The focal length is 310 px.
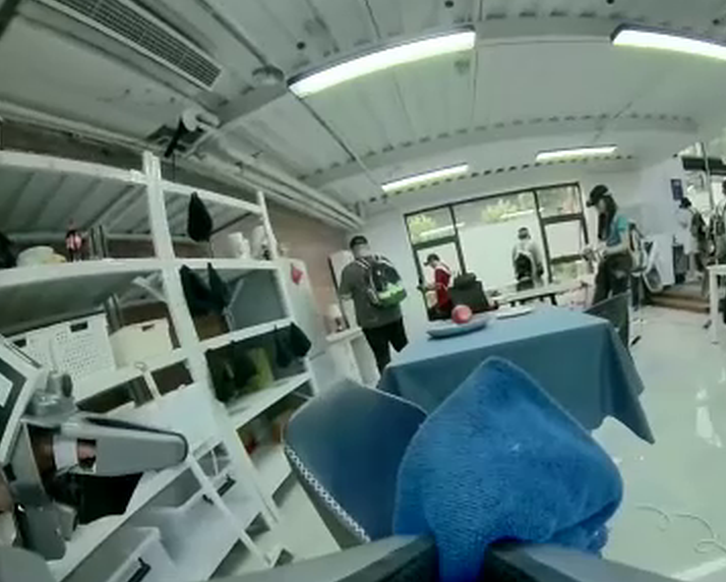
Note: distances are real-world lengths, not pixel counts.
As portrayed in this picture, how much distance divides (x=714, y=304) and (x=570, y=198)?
136.28 inches

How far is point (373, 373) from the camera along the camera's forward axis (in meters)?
3.81

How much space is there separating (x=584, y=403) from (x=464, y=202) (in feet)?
16.40

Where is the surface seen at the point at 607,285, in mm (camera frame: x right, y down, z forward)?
(2301, -188, 2409)

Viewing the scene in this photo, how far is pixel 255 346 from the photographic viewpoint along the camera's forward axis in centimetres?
219.4

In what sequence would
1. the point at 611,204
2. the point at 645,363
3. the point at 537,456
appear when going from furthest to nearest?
the point at 611,204 > the point at 645,363 > the point at 537,456

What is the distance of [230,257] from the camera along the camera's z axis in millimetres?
2157

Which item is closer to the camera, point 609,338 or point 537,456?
point 537,456

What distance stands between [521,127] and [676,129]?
8.081 feet

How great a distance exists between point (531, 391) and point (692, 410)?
6.657 feet

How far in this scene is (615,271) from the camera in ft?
7.52

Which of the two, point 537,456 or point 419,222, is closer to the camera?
point 537,456

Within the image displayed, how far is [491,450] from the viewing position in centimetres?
9.2

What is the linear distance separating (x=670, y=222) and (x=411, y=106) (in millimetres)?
4762

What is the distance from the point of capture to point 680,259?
3.69m

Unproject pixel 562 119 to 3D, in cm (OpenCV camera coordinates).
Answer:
(242.3, -249.4, 351.5)

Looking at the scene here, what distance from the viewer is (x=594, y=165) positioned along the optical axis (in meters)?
4.52

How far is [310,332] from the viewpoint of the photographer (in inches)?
103.94

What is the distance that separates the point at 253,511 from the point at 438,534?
1773mm

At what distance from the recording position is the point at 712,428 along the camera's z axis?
77.6 centimetres

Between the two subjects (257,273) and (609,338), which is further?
(257,273)

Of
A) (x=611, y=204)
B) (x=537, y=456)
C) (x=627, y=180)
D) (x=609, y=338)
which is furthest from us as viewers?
(x=627, y=180)

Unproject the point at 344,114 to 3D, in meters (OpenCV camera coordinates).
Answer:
(-0.253, -1.798, 3.209)
